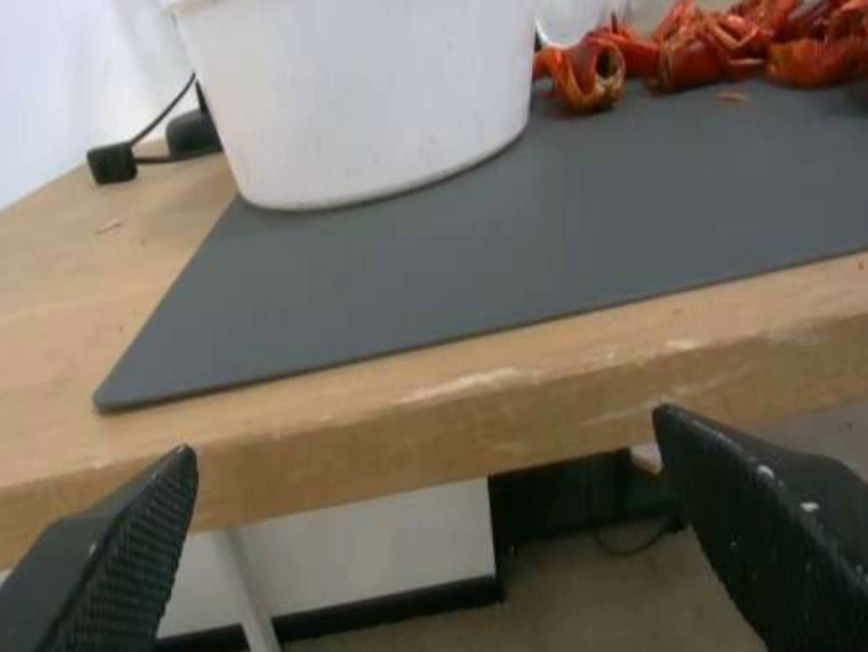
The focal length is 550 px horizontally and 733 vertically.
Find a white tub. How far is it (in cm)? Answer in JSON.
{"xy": [354, 91], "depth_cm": 25.4}
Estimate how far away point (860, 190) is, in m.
0.18
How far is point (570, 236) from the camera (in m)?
0.20
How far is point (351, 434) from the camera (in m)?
0.14
